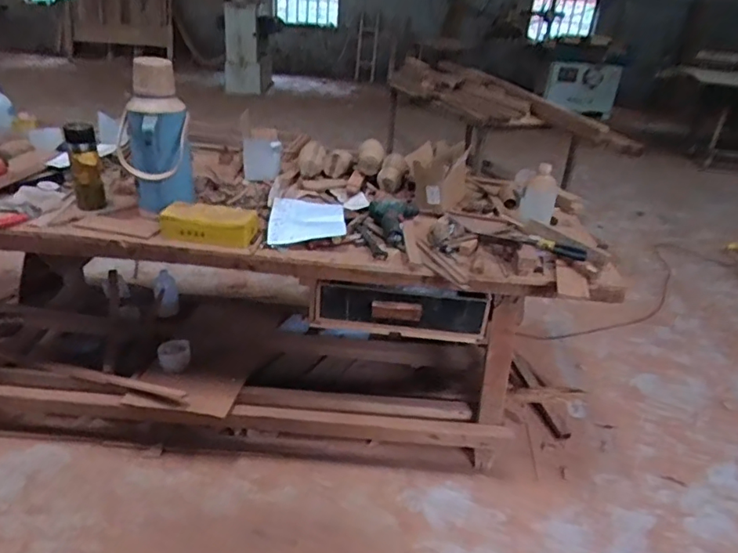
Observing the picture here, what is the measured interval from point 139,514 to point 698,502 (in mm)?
1593

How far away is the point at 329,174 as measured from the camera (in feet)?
6.106

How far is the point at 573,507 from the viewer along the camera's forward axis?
1.551 meters

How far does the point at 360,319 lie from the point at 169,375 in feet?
2.330

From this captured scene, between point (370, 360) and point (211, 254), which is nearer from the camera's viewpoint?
point (211, 254)

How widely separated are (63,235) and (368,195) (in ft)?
2.837

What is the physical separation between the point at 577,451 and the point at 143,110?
1631 mm

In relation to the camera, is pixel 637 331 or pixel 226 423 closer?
pixel 226 423

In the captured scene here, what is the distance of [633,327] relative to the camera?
2243 mm

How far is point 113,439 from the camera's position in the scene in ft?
5.523

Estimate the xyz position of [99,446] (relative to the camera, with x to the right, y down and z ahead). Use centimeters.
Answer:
(-82.8, 52.4, 165.2)

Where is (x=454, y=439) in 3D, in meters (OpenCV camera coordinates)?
(0.248, 0.470, 1.553)

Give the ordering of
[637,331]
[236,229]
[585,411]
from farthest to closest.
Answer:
[637,331] > [585,411] > [236,229]

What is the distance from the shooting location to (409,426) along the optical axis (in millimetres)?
1591

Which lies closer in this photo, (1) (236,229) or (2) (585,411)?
(1) (236,229)

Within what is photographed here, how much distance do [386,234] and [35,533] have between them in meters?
1.233

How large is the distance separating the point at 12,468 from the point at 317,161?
1.291 meters

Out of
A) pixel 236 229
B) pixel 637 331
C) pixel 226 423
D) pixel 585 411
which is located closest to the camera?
pixel 236 229

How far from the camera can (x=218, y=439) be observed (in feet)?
5.576

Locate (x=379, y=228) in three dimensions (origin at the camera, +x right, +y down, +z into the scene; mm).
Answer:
(30, -138, 1540)

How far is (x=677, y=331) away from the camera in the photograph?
7.373 feet

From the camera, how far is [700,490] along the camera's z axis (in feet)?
5.252

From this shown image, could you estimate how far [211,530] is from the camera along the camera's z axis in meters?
1.460
